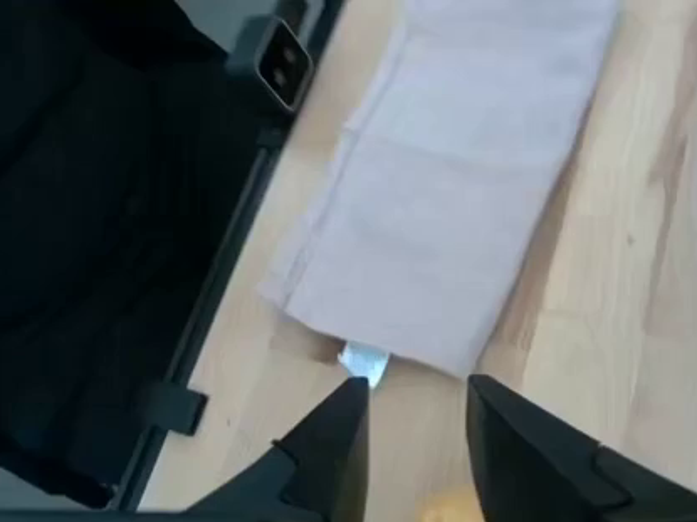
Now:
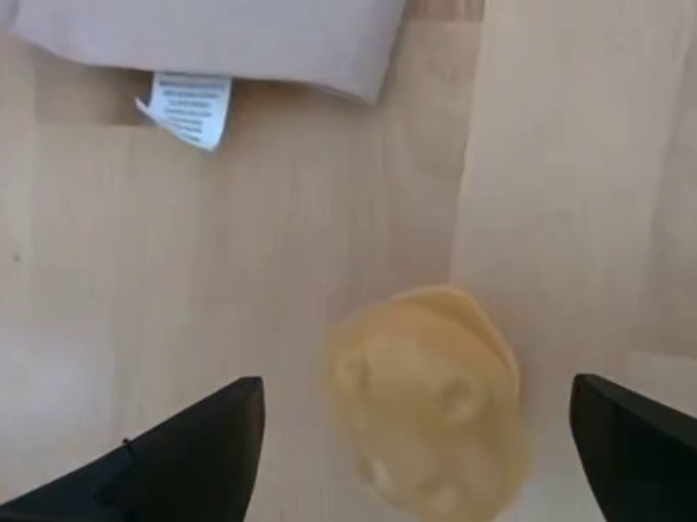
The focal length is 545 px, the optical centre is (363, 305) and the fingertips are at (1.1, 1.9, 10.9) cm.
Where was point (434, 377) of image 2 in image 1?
out of view
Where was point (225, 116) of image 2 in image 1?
[383, 371]
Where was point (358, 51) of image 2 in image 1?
[460, 353]
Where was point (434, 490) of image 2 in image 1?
out of view
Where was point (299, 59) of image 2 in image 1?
[430, 354]
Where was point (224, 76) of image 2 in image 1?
[386, 350]
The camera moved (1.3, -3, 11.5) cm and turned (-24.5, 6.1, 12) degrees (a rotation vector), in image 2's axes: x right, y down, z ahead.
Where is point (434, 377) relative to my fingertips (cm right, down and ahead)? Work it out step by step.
In image 1: out of view, so can't triangulate
Depth ≈ 12.2 cm
Right of the camera = (x - centre x) * depth / focal length = (434 - 363) * 12.2 / 545 = 1.6 cm
Down from the camera = (y - centre y) * depth / focal length = (377 - 305) * 12.2 / 545 = 1.6 cm
From the fingertips = (right, down, depth) - fingertips = (1.6, 1.6, 12.2) - (1.1, 1.9, 10.9) = (0.5, -0.3, 1.3) cm
Between the fingers? maybe
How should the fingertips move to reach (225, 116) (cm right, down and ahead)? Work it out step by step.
In image 1: (383, 371)
Lens distortion: small
With the camera's turn undone = (383, 371) rotated by (24.5, -6.1, -12) degrees = (312, 134)
Shift in x = 312 - 225 = 87 px
Pixels from centre = 312 - 363 = -51 px
Depth = (focal length * move right - pixels from centre * move ahead) / shift = (545 * 1.3 - (-51) * 11.5) / 87 = (708.5 - (-586.5)) / 87 = 1295 / 87 = 14.9 cm
Right of the camera = (x - centre x) * depth / focal length = (225 - 363) * 14.9 / 545 = -3.8 cm
Down from the camera = (y - centre y) * depth / focal length = (116 - 305) * 14.9 / 545 = -5.2 cm
From the fingertips = (right, down, depth) - fingertips = (-3.8, -5.2, 14.9) - (1.1, 1.9, 10.9) = (-4.9, -7.1, 4.0) cm
Between the fingers? no
